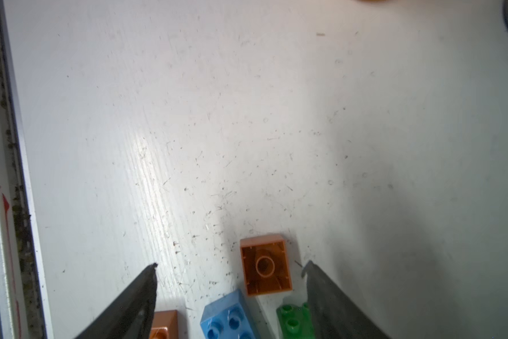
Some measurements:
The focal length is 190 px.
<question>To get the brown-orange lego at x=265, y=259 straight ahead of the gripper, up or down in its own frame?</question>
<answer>Down</answer>
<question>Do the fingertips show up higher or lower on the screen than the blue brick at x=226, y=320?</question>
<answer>Higher</answer>
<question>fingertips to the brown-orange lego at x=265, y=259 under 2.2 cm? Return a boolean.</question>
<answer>False</answer>
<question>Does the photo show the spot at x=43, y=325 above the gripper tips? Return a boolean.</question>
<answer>False</answer>
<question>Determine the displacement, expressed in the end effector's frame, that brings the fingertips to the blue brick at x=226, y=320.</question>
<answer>Left by 0.3 cm, down by 6.4 cm and forward by 1.2 cm</answer>
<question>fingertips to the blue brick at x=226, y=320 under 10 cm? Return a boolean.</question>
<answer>True</answer>
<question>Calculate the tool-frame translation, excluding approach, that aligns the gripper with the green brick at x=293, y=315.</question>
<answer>Right by 4.6 cm and down by 6.9 cm</answer>
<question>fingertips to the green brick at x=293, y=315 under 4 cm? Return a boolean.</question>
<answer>False</answer>
